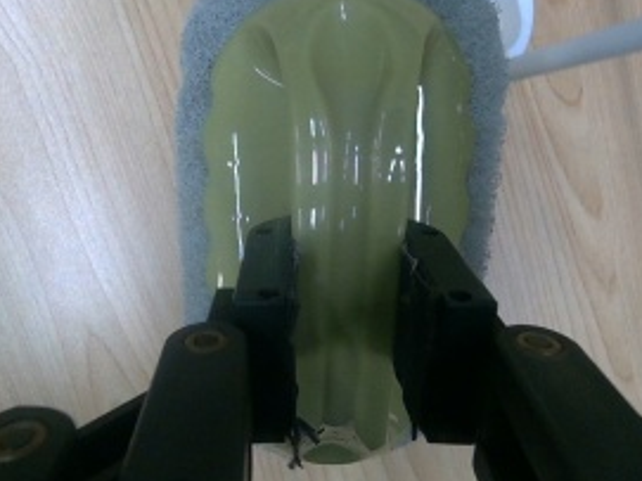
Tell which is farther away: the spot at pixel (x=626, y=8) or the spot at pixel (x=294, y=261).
The spot at pixel (x=626, y=8).

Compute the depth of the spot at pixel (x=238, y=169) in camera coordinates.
10.7 centimetres.

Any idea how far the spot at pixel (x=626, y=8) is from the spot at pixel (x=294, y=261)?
21.1 centimetres.

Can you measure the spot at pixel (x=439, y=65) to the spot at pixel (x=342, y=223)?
3.8 centimetres.

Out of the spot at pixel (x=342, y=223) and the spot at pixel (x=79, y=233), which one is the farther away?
The spot at pixel (x=79, y=233).

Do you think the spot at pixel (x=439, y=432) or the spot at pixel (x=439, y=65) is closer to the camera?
The spot at pixel (x=439, y=432).

